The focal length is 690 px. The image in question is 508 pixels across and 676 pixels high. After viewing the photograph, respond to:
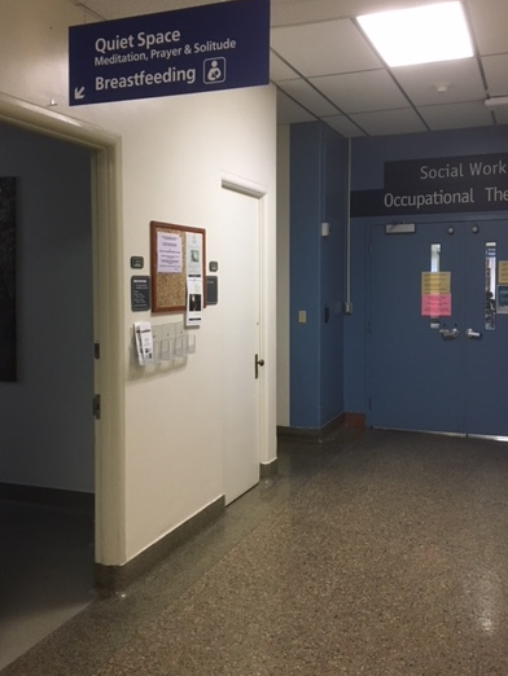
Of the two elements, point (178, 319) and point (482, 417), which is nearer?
point (178, 319)

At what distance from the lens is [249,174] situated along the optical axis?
470cm

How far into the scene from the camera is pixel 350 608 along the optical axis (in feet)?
10.6

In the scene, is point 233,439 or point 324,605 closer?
point 324,605

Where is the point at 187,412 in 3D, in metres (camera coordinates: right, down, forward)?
(-0.39, 0.43, 4.00)

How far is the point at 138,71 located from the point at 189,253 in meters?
1.32

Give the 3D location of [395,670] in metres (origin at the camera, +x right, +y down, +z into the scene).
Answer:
(0.55, 1.30, 2.73)

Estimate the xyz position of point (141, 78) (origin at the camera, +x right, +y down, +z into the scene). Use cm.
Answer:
(-46, -106, 278)

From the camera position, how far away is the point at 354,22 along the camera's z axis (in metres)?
3.71

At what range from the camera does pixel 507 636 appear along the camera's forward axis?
2981 mm

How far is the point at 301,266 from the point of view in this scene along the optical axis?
633cm

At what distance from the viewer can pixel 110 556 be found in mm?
3443

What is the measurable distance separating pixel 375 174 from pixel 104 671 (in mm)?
5380

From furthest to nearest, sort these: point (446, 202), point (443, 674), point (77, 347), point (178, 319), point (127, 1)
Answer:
point (446, 202) → point (77, 347) → point (178, 319) → point (127, 1) → point (443, 674)

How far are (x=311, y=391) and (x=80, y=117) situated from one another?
382 cm

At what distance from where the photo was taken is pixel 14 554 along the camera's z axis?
395 centimetres

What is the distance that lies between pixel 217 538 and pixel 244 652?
4.11 ft

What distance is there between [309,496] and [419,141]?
3.73 meters

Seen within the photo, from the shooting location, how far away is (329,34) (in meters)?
3.87

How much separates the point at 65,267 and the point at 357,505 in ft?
8.28

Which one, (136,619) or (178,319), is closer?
(136,619)

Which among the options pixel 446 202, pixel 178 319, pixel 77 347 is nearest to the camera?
pixel 178 319

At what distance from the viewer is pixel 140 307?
3.54m
